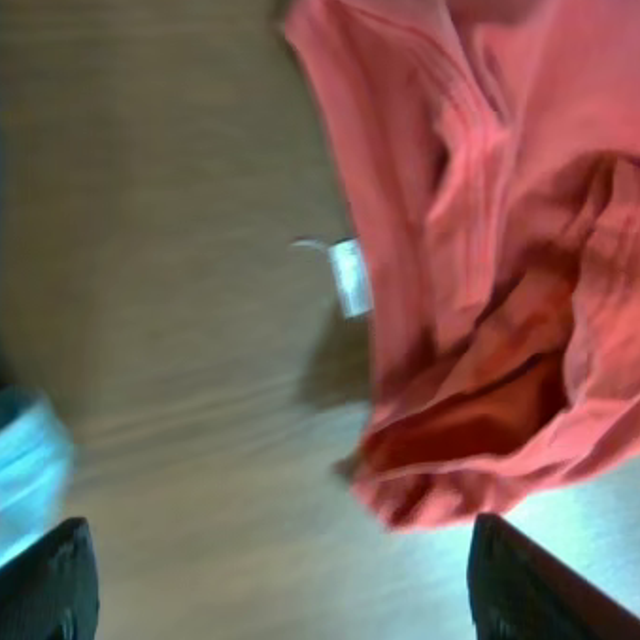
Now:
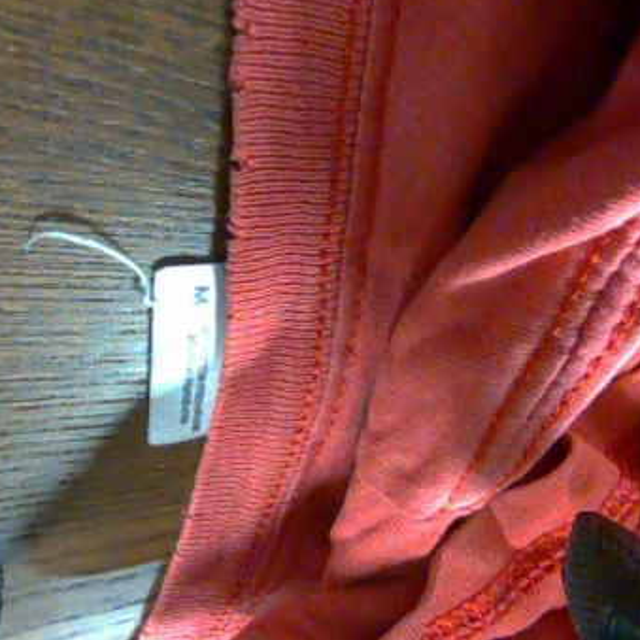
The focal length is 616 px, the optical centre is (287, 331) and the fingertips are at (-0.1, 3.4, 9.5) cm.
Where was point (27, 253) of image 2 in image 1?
[290, 252]
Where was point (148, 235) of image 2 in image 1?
[328, 235]
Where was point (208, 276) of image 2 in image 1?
[352, 244]
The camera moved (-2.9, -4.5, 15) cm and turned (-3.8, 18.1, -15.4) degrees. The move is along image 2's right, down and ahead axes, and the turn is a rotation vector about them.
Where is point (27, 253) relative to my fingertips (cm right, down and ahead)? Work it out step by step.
Same point in image 1: (290, 252)
Lens distortion: small
Without the rotation = (290, 252) rotated by (3.8, -18.1, 15.4) degrees = (119, 182)
Disparity in x = 119 - 27 = 92 px
Pixels from centre = 119 - 287 = -168 px
Depth = (focal length * move right - pixels from centre * move ahead) / disparity = (616 * (-2.9) - (-168) * 15) / 92 = (-1786.4 - (-2520)) / 92 = 733.6 / 92 = 8.0 cm
Right of the camera = (x - centre x) * depth / focal length = (27 - 287) * 8.0 / 616 = -3.4 cm
Down from the camera = (y - centre y) * depth / focal length = (253 - 331) * 8.0 / 616 = -1.0 cm
From the fingertips = (right, down, depth) - fingertips = (-3.4, -1.0, 8.0) - (-0.1, 3.4, 9.5) = (-3.3, -4.4, -1.5) cm
Would closing now pinch that exact spot? no
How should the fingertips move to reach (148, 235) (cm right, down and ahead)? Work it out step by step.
Same point in image 1: (328, 235)
Lens distortion: small
Without the rotation = (328, 235) rotated by (3.8, -18.1, 15.4) degrees = (163, 178)
Disparity in y = 178 - 235 = -57 px
Pixels from centre = 178 - 331 = -153 px
Depth = (focal length * move down - pixels from centre * move ahead) / disparity = (616 * (-4.5) - (-153) * 15) / (-57) = (-2772 - (-2295)) / (-57) = -477 / (-57) = 8.4 cm
Right of the camera = (x - centre x) * depth / focal length = (148 - 287) * 8.4 / 616 = -1.9 cm
Down from the camera = (y - centre y) * depth / focal length = (235 - 331) * 8.4 / 616 = -1.3 cm
From the fingertips = (right, down, depth) - fingertips = (-1.9, -1.3, 8.4) - (-0.1, 3.4, 9.5) = (-1.8, -4.7, -1.1) cm
Would closing now pinch that exact spot? no
